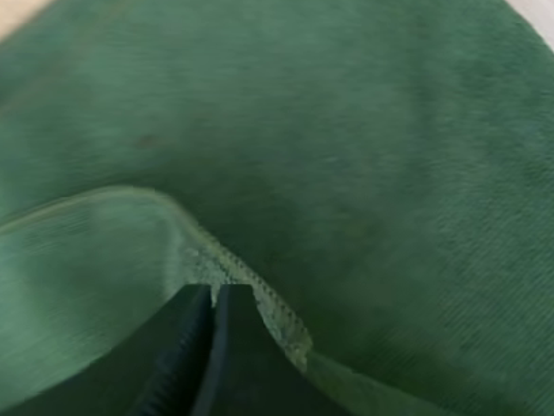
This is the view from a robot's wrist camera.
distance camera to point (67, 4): 20.9 cm
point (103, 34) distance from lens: 20.8 cm
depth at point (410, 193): 20.1 cm
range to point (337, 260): 20.5 cm
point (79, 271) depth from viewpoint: 21.4 cm
